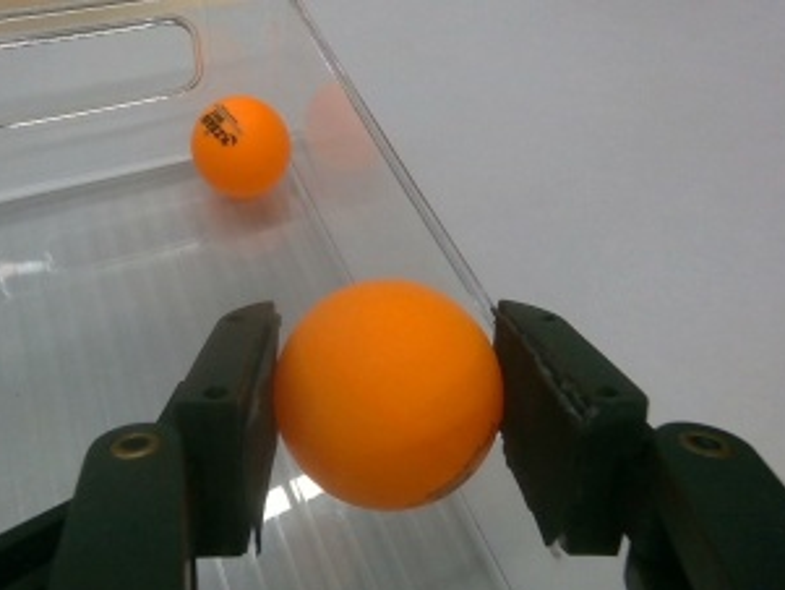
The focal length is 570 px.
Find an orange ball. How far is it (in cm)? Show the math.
Position in the image: (387, 392)
Endpoints: (277, 395), (502, 395)
Size in pixels = 502 - 277 = 225 px
Physical size ≈ 3.6 cm
Depth = focal length * physical size / size in pixels = 570 * 3.6 / 225 = 9.1 cm
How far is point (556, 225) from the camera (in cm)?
26.1
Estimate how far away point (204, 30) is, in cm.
30.6
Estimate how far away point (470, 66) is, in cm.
31.4
